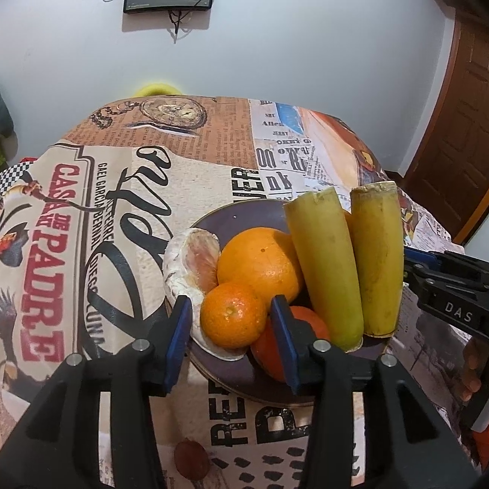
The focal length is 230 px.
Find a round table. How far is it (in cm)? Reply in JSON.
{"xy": [82, 225], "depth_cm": 20.2}
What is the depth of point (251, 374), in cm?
13.1
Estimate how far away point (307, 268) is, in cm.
13.3
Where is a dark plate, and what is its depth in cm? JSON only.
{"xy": [243, 219], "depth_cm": 22.3}
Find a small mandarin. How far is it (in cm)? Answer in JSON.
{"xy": [233, 319], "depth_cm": 11.4}
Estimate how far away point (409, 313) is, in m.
0.182
